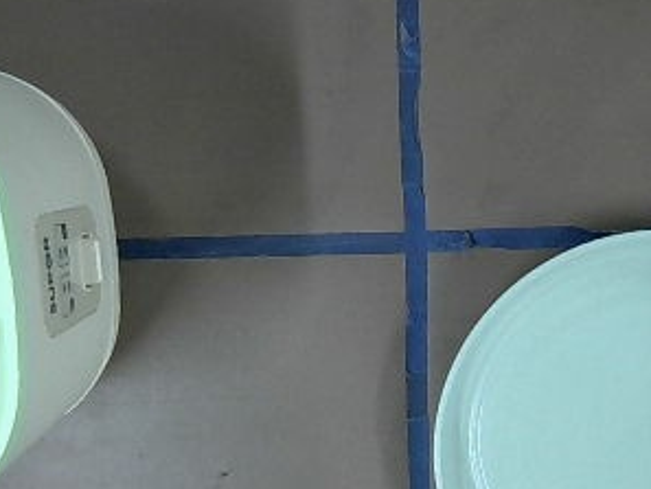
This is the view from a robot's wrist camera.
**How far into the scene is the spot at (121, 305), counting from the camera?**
Roughly 48.7 cm

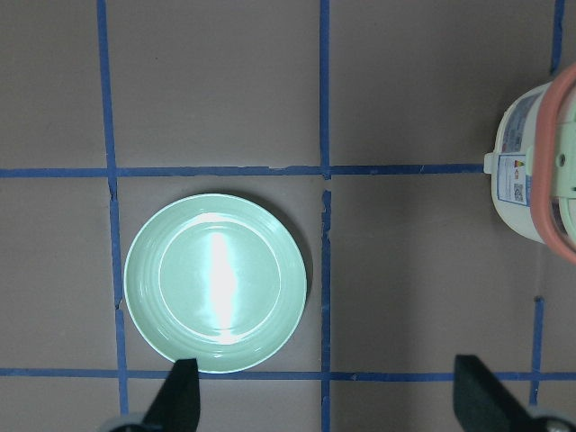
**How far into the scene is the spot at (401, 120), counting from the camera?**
Roughly 46.0 cm

